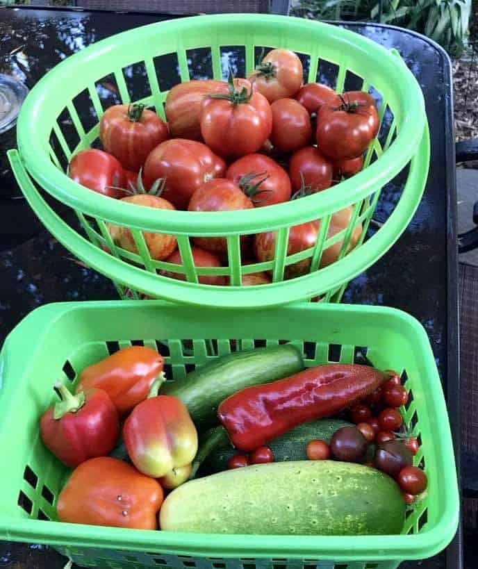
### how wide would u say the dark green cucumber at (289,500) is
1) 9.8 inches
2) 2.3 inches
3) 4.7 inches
2

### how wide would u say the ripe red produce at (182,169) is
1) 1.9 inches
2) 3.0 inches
2

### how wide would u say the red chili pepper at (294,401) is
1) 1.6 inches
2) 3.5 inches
1

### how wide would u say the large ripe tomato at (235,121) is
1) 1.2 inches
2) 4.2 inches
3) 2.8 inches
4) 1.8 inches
3

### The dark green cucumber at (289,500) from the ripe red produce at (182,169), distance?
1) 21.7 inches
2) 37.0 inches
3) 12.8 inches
3

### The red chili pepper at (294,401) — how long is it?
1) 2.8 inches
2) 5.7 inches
2

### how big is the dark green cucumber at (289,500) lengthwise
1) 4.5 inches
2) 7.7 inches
2

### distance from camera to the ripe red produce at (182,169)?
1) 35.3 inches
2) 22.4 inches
1

